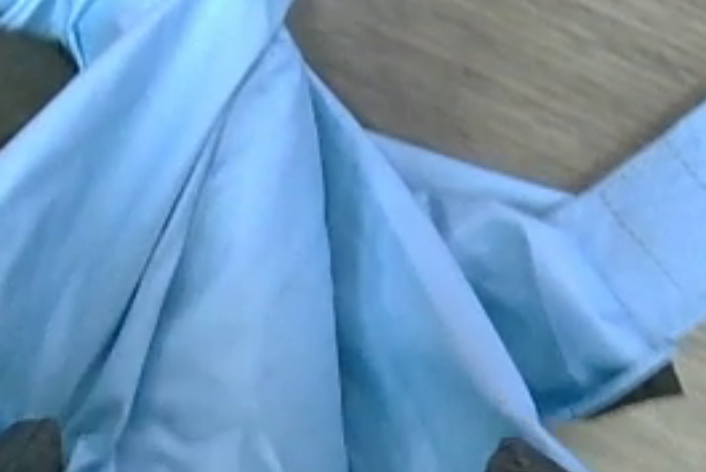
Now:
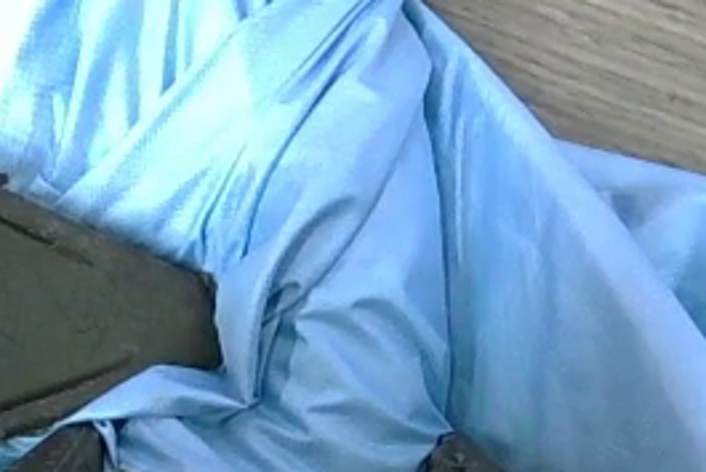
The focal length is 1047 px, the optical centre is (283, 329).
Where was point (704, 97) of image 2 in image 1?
[494, 73]
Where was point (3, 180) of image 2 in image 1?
moved
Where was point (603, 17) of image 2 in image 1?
out of view
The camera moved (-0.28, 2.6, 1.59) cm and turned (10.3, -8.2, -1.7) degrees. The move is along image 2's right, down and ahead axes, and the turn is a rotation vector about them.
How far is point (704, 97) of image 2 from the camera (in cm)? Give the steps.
In image 1: (494, 73)
Lens distortion: small
Corrected for the turn = (494, 73) rotated by (-10.3, 8.2, 1.7) degrees = (653, 269)
Disparity in y = 269 - 97 = 172 px
Pixels from centre = 269 - 329 = -60 px
Depth = (focal length × move down - pixels from centre × move ahead) / disparity = (1047 × 2.6 - (-60) × 1.59) / 172 = (2722.2 - (-95.4)) / 172 = 2817.6 / 172 = 16.4 cm
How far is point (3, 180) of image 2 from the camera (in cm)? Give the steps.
In image 1: it moved, so can't triangulate
Estimated depth ≈ 14.2 cm
